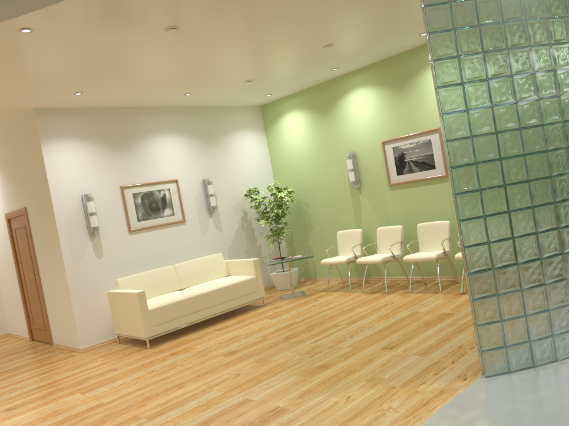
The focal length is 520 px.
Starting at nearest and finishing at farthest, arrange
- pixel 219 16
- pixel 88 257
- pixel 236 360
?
pixel 219 16
pixel 236 360
pixel 88 257

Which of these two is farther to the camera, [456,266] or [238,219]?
[238,219]

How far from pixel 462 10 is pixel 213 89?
179 inches

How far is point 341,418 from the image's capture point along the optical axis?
3.66m

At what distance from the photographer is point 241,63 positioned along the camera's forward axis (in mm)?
6577

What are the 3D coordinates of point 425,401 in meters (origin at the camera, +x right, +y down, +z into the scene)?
(1.00, 1.34, 3.70)

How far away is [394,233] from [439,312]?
2.07 metres

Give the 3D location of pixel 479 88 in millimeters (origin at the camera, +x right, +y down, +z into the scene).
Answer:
(1446, -922, 3884)

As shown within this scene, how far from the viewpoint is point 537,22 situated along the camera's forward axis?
3.98 meters

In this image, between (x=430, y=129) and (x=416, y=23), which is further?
(x=430, y=129)

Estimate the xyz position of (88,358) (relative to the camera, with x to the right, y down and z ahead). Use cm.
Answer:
(-252, 187, 666)

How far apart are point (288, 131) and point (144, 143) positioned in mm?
2640

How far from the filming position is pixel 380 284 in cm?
810

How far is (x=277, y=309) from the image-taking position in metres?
7.62

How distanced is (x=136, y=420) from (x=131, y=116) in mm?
4953

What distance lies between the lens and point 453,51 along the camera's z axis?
3.86 metres

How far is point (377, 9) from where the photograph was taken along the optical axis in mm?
5435

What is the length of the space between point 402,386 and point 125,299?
13.4 ft

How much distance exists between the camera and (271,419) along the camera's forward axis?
3855 millimetres

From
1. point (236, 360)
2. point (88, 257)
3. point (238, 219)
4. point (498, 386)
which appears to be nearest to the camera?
point (498, 386)

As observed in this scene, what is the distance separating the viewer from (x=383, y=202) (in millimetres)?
8159

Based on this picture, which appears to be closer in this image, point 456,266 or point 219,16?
point 219,16

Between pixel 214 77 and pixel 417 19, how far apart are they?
8.92 ft
